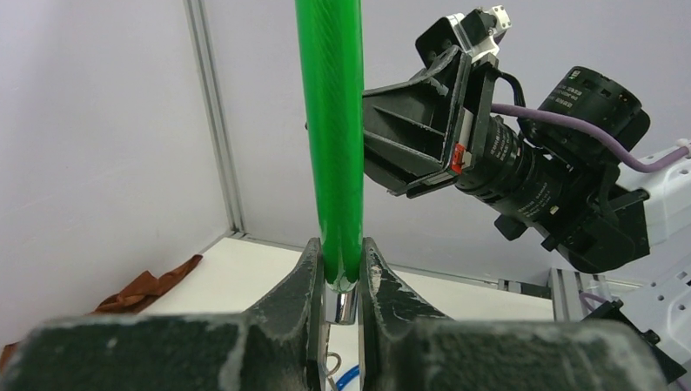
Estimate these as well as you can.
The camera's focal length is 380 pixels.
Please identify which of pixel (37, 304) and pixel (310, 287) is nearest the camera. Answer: pixel (310, 287)
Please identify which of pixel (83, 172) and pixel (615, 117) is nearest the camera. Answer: pixel (615, 117)
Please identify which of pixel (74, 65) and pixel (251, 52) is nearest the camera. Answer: pixel (74, 65)
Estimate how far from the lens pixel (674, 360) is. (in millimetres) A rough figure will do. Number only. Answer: 359
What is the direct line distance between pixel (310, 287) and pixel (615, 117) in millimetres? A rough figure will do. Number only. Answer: 280
